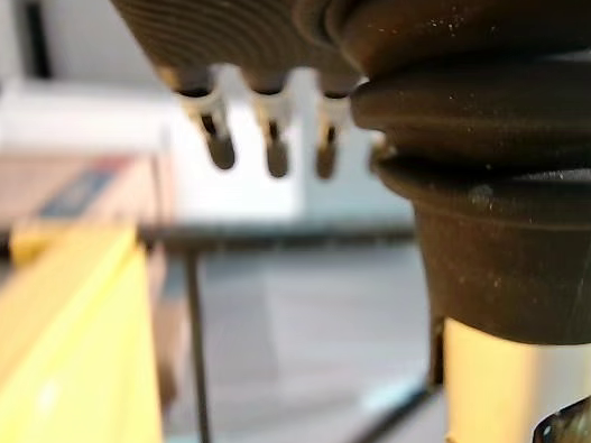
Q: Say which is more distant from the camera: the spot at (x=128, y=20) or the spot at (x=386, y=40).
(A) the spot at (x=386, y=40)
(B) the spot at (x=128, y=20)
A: B
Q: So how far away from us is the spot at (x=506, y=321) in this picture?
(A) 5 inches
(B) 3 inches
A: B
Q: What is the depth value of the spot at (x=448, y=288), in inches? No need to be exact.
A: 3 inches
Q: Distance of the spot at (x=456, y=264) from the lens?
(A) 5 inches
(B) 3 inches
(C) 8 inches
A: B
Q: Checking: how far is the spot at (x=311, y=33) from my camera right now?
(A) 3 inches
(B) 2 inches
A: A
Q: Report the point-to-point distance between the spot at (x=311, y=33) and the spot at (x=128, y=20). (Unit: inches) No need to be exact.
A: 2 inches
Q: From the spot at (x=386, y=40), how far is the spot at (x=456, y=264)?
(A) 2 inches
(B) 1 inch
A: A
